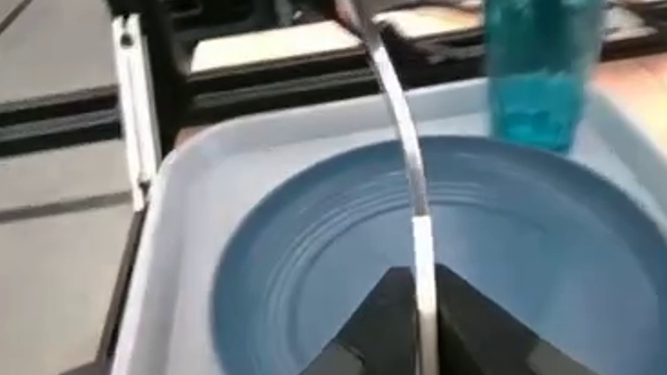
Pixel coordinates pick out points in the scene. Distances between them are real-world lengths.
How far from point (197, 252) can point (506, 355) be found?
35.6cm

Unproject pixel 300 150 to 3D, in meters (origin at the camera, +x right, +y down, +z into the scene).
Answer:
(-0.026, -0.030, 0.483)

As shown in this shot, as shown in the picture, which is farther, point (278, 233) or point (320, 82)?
point (320, 82)

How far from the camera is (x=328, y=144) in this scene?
48.5 centimetres

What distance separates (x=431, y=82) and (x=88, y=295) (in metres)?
1.316

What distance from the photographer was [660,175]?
0.372 metres

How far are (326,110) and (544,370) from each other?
0.434 metres

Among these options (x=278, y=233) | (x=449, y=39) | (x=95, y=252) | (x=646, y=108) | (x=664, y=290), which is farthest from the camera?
(x=95, y=252)

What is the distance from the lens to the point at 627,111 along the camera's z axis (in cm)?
41.9

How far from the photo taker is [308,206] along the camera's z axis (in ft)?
1.239

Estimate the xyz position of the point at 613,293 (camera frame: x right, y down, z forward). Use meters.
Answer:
(0.152, 0.058, 0.315)

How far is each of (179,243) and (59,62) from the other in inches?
98.47

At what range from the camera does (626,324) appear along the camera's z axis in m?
0.301

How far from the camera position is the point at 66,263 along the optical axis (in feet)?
5.506

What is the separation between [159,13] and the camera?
477mm

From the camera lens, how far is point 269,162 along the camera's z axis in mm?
476

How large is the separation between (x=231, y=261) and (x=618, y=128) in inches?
11.25

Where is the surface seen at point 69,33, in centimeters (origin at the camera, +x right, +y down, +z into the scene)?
(-124.5, -72.6, 284.4)

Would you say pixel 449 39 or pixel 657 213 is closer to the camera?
pixel 657 213

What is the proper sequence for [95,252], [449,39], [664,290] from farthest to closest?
[95,252], [449,39], [664,290]

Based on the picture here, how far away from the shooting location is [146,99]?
46.6 centimetres

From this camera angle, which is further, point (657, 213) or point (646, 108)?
point (646, 108)

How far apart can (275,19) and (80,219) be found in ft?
3.749
